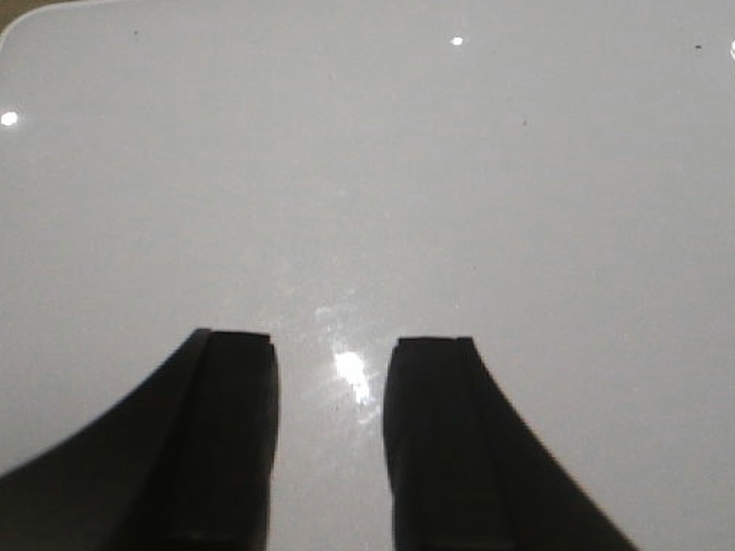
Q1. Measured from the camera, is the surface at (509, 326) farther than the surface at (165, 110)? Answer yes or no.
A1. no

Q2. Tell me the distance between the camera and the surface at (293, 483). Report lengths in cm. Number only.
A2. 39.7

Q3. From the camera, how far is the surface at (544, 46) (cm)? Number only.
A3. 59.3

